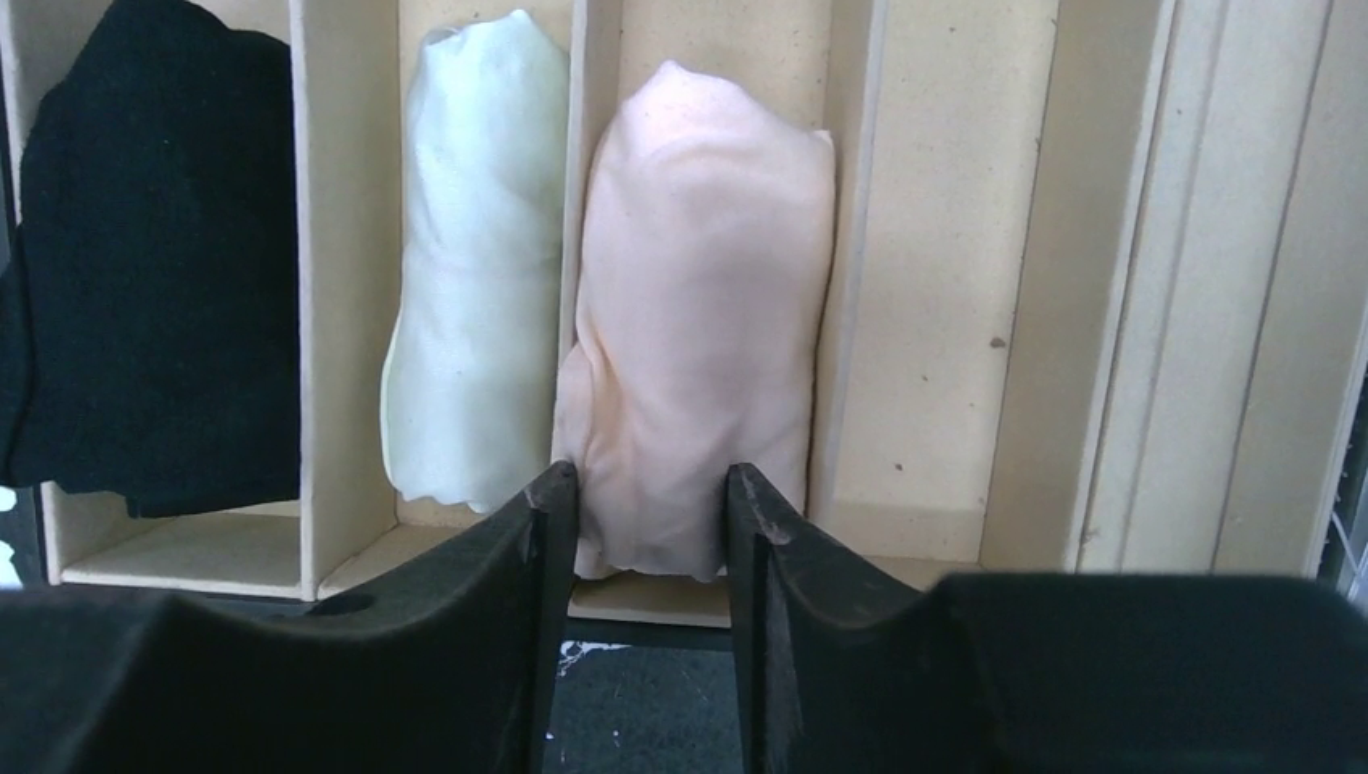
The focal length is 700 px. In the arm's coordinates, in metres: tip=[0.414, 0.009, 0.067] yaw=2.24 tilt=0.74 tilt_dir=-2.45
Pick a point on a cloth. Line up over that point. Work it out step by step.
Cloth: pixel (686, 371)
Where the gripper would land: (648, 476)
Offset right in the image ~ 0.008 m
Offset up in the image ~ 0.023 m
Image right, in the arm's axes = (cos(yaw), sin(yaw)) = (cos(2.24), sin(2.24)) = (-0.620, 0.784)
Image up, in the arm's axes = (-sin(yaw), cos(yaw)) = (-0.784, -0.620)
Move = offset right * image right + offset up * image up = 0.008 * (-0.620, 0.784) + 0.023 * (-0.784, -0.620) = (-0.023, -0.008) m
Goal = tip + move = (0.414, 0.009) + (-0.023, -0.008) = (0.391, 0.001) m
Length of the move = sqrt((-0.023)**2 + (-0.008)**2) = 0.024 m
Lined up already (within 0.02 m)? 0.024 >= 0.02, so no
